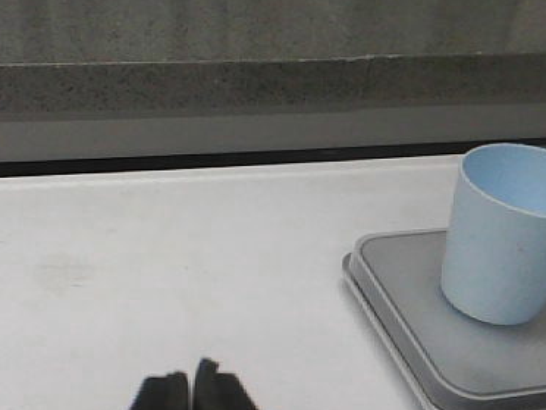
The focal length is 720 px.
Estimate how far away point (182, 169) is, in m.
0.61
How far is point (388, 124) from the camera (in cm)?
64.0
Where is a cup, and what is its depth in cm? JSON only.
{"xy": [499, 207], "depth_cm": 36.5}
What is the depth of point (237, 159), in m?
0.63
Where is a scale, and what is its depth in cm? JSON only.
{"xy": [542, 406], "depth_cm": 38.4}
